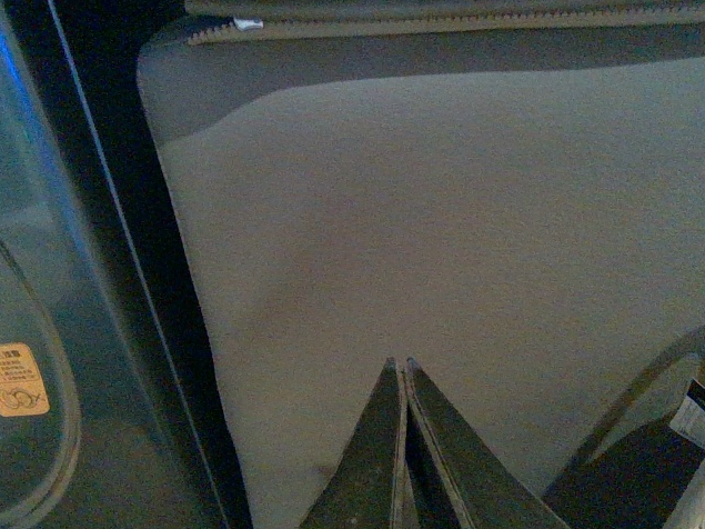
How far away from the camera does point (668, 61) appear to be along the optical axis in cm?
19.0

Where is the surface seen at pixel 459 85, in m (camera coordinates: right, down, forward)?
(0.048, -0.080, 0.198)

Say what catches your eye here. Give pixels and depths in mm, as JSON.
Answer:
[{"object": "plain grey floor", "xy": [442, 243], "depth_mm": 235}]

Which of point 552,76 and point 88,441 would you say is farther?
point 88,441

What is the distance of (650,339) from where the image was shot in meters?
0.258

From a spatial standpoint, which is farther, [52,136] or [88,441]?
[88,441]

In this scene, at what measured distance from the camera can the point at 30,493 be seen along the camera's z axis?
337 millimetres

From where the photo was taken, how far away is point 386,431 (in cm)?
7.6

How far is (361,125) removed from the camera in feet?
0.681

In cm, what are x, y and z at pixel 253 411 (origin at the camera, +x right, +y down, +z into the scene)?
(-6.9, 10.4, 30.9)

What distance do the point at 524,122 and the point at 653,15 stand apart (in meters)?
0.064

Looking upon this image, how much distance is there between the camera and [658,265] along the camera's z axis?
236 millimetres

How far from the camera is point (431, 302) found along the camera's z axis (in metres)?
0.253

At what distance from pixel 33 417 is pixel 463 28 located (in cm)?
35.5

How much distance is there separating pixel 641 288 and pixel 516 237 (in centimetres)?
8.0

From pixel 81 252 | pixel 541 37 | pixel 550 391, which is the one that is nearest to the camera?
pixel 541 37

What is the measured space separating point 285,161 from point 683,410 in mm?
294

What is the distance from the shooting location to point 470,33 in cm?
18.9
